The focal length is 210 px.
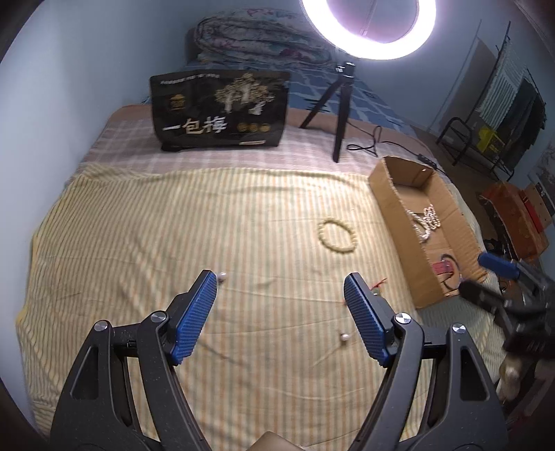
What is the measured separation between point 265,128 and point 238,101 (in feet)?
0.23

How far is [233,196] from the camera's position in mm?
305

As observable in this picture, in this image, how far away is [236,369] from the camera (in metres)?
0.18

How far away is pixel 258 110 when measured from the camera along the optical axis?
0.34 metres

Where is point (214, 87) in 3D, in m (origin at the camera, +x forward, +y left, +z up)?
(0.287, 0.102, 0.210)

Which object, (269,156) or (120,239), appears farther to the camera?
(269,156)

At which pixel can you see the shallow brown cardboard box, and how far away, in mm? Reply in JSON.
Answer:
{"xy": [395, 211], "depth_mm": 292}

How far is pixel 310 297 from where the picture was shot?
23.8cm

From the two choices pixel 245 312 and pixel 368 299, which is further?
pixel 245 312

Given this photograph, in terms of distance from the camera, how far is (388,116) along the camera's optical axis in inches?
28.60

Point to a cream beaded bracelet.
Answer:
(338, 238)

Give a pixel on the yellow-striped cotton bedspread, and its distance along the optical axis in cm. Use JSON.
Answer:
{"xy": [173, 226], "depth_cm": 25.8}

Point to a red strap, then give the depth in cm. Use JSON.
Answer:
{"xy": [442, 268], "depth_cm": 21.3}

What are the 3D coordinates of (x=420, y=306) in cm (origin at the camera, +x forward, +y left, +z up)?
(23.4, -20.0, -12.4)

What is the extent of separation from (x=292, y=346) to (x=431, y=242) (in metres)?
0.31

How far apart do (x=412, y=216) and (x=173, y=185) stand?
16.13 inches

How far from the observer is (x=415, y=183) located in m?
0.40

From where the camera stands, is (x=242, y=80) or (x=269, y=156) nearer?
(x=242, y=80)

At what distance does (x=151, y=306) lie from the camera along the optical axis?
7.63 inches

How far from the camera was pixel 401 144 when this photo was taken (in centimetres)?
54.1

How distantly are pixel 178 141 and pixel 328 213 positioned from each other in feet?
0.94
